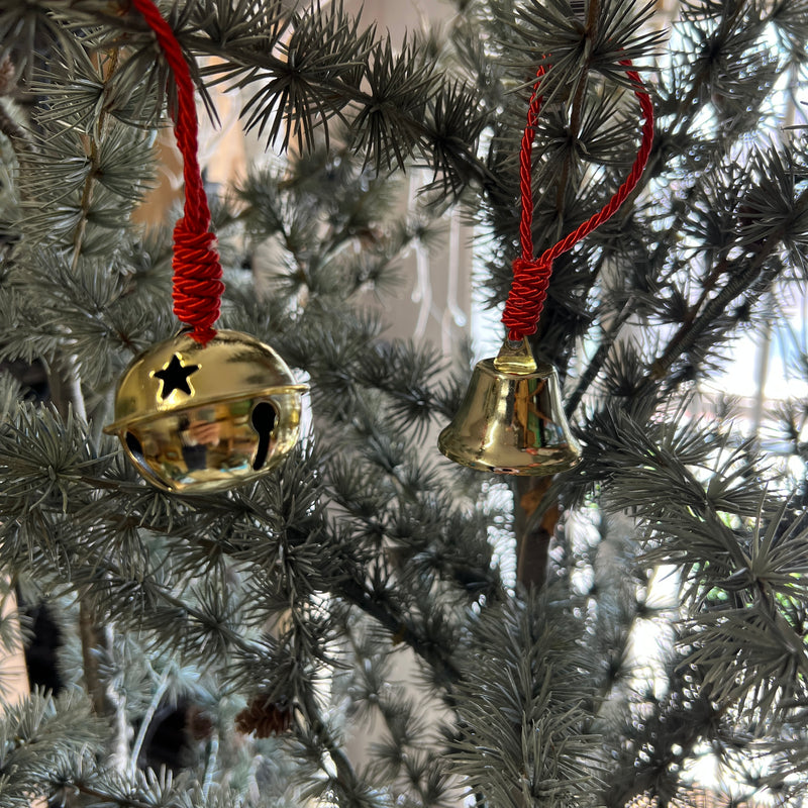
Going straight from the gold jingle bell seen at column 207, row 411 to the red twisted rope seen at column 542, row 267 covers 9.0 centimetres.
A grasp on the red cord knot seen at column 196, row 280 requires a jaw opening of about 1.0 centimetres.
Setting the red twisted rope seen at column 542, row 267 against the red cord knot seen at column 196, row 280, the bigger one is the red twisted rope.
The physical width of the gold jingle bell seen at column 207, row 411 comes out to 4.5 centimetres.
